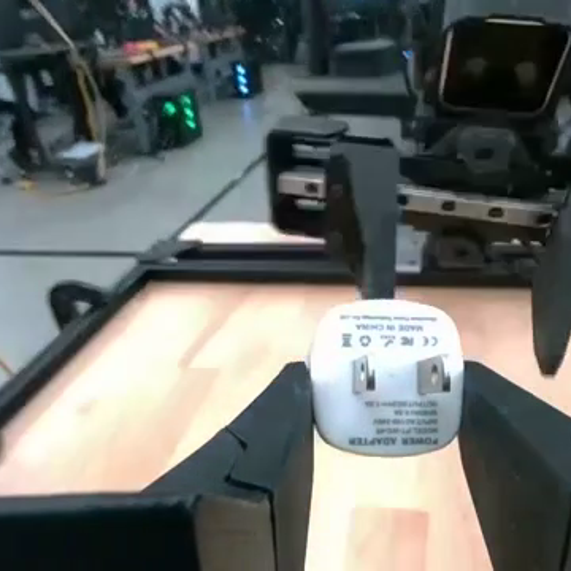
I need the width of the plug. The width across the plug works out to 2.8 centimeters.
